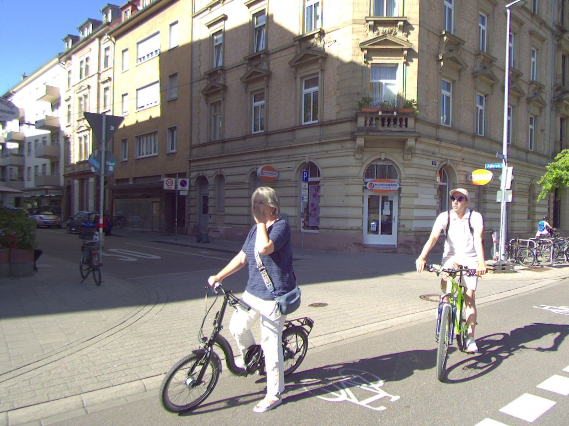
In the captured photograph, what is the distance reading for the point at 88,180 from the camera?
35109mm

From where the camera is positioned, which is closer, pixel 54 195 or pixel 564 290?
pixel 564 290

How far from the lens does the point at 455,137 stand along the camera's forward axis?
56.9 feet

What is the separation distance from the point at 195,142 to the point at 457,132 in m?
14.6

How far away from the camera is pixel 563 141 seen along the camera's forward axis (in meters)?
23.9

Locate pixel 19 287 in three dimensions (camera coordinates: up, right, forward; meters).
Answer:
(-1.39, -5.06, 8.15)

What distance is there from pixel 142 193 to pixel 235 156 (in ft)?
49.7

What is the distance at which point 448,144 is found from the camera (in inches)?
660

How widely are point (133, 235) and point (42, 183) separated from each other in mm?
21185

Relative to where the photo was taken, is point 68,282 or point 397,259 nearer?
point 68,282

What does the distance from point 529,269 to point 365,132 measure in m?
7.19

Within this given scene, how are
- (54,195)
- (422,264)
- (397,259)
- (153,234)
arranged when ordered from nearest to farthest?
(422,264) < (397,259) < (153,234) < (54,195)

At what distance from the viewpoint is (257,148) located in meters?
19.8

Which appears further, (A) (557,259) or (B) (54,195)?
(B) (54,195)

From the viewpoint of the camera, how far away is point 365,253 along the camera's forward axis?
15.2 metres

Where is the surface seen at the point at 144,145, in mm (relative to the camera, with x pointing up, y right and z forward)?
(4545, -9650, 28917)

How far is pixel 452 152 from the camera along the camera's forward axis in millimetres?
17208

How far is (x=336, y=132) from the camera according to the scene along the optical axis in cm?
1664

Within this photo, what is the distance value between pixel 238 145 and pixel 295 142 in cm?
432

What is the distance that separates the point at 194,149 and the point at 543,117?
68.1 ft

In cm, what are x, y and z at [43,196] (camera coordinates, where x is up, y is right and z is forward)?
(183, -2766, 4886)

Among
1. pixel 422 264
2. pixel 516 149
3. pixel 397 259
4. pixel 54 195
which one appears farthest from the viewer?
pixel 54 195

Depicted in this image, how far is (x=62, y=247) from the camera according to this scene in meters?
17.8
